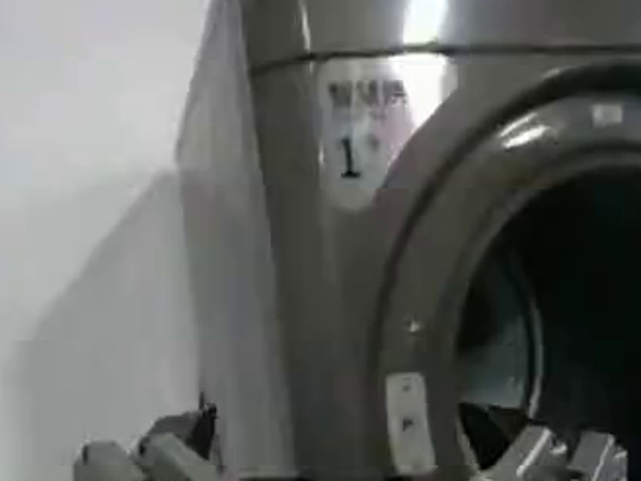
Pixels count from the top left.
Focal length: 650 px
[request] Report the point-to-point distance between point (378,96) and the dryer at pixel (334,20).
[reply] Around 7.9 cm.
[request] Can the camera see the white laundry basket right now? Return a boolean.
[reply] false
